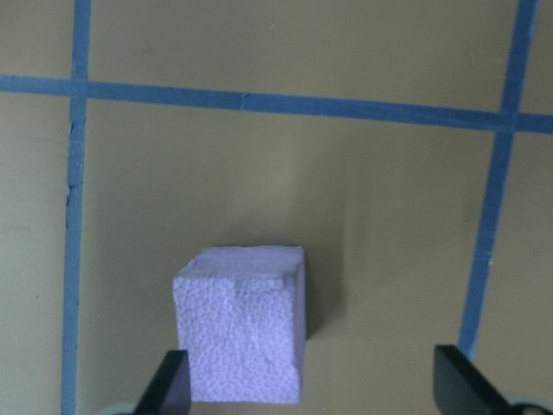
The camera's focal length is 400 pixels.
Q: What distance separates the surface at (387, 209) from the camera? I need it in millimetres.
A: 221 mm.
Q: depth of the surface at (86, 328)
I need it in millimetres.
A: 249 mm.
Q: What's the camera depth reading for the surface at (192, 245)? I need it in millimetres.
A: 235 mm.
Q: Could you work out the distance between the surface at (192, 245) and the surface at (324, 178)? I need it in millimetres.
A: 87 mm.
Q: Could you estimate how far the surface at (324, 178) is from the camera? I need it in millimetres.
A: 222 mm.
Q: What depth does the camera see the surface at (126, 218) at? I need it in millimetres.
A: 237 mm.
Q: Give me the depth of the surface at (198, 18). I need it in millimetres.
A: 217 mm.
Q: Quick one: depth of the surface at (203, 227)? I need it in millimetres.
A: 233 mm.
